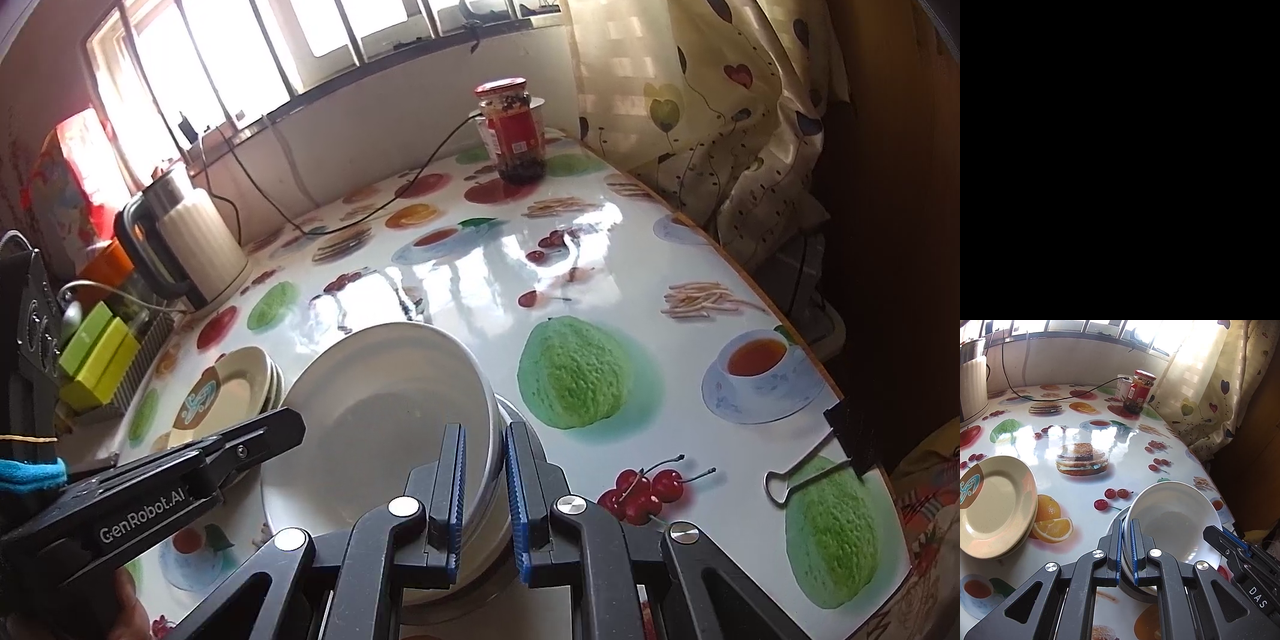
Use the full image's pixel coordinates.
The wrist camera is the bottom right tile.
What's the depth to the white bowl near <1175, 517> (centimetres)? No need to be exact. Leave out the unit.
16
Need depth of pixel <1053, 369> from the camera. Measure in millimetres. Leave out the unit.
414
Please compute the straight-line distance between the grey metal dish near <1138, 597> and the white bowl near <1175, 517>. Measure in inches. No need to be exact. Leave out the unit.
4
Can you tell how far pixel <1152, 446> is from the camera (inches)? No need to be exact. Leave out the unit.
14
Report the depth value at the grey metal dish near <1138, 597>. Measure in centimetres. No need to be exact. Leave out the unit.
14
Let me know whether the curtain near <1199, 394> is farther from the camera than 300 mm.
Yes
